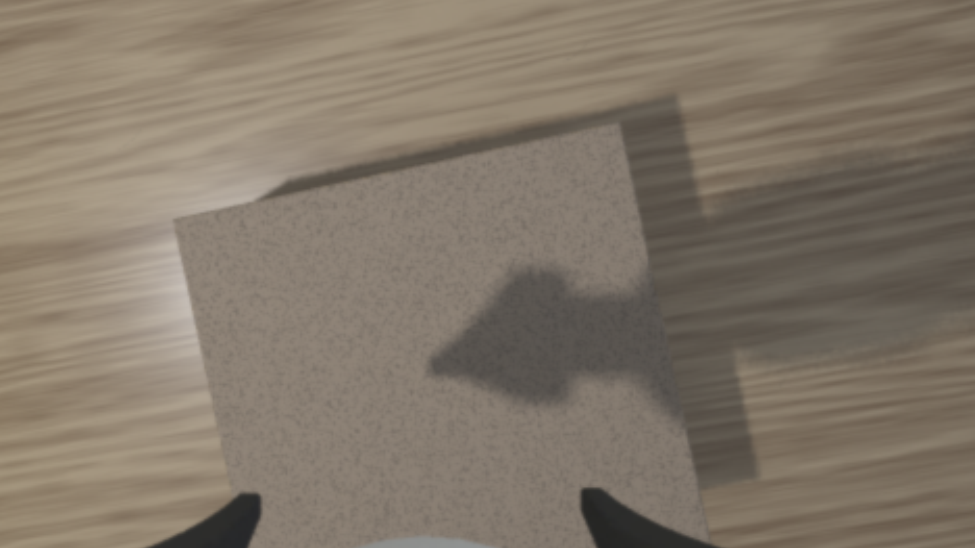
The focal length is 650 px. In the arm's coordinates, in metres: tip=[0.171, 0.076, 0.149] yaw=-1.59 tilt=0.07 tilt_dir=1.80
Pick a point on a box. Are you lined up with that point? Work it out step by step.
Box: pixel (444, 355)
Spot straight below the gripper: (434, 395)
Error right in the picture ≈ 0.004 m
Error up in the picture ≈ 0.013 m
Picture right, in the arm's axes = (cos(yaw), sin(yaw)) = (cos(-1.59), sin(-1.59)) = (-0.019, -1.000)
Picture up, in the arm's axes = (-sin(yaw), cos(yaw)) = (1.000, -0.019)
Move = error right × picture right + error up × picture up = 0.004 × (-0.019, -1.000) + 0.013 × (1.000, -0.019) = (0.013, -0.004) m
New position = tip + move = (0.171, 0.076) + (0.013, -0.004) = (0.184, 0.072) m
Distance to move = √(0.013² + (-0.004)²) = 0.014 m
Lined up (within 0.02 m)? 0.014 < 0.02, so yes
